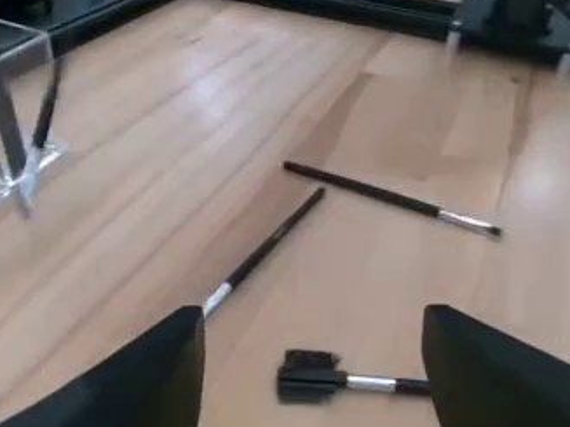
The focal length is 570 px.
Query: The thin brush seen at [241, 272]: how far in front of the fingers, along the direction the hand points? Reply in plain English.
Result: 6.8 inches.
Query: The silver ferrule seen at [361, 382]: how far in front of the fingers, along the direction the hand points? Reply in plain English.
Result: 4.4 inches.
Query: From the hand camera, give the silver ferrule seen at [361, 382]'s vertical offset from the gripper centerline. Reply in plain English.
Result: Offset is 3.4 inches down.
Query: To center the gripper on the silver ferrule seen at [361, 382], go left or right? Reply in plain English.
Result: Easy: right.
